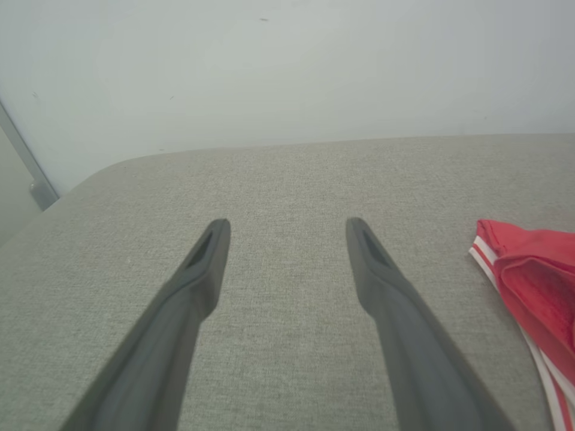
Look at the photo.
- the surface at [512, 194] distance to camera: 0.27 m.
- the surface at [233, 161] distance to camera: 0.42 m.
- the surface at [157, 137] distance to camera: 0.67 m.
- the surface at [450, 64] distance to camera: 0.50 m.
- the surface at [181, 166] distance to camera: 0.43 m.
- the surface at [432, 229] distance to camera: 0.25 m.
